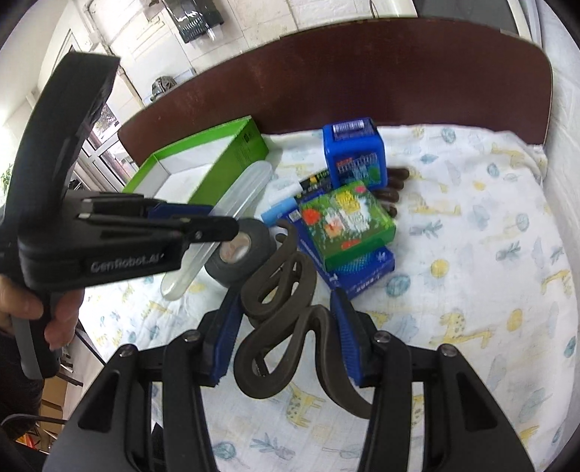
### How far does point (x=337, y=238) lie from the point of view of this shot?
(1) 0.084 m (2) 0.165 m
(2)

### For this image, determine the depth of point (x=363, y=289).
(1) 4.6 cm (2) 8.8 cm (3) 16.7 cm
(3)

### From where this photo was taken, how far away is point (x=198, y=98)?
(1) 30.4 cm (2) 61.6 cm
(1)

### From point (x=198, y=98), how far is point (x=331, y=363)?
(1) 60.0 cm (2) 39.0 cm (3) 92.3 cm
(2)

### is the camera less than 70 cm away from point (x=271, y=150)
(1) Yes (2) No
(1)

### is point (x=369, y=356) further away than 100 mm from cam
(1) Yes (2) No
(2)

